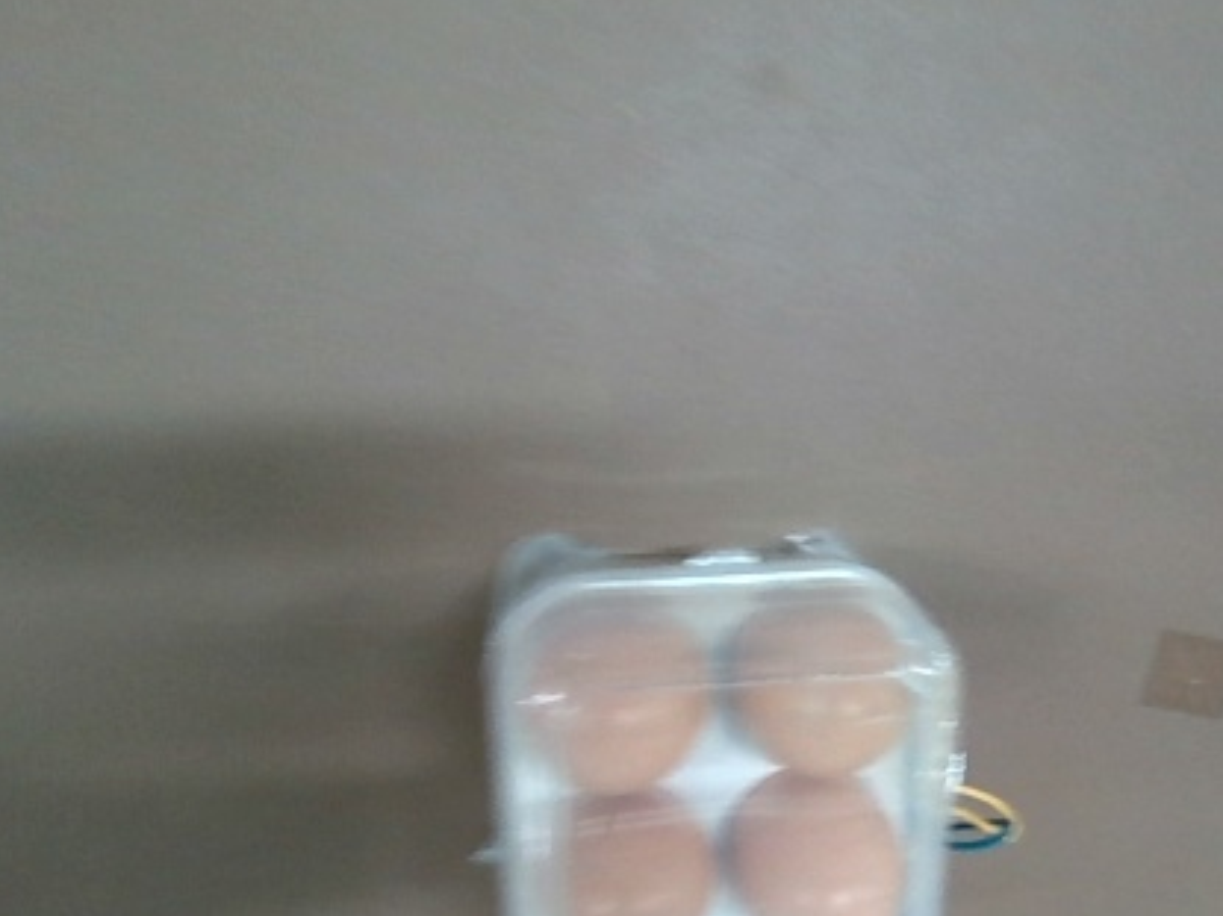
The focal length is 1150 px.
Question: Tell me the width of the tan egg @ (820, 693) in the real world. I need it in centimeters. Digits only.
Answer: 3.7

